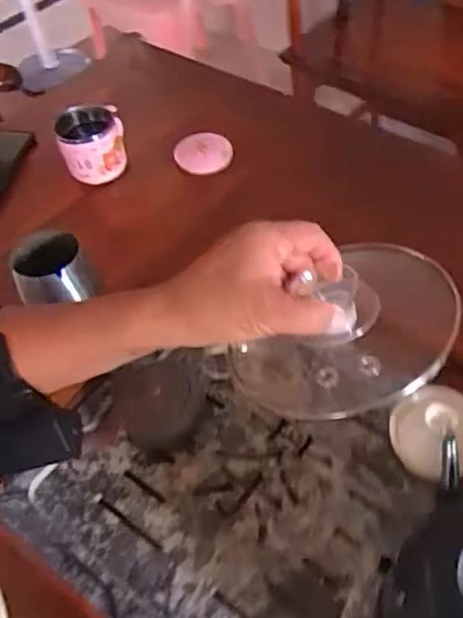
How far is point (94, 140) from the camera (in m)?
0.817
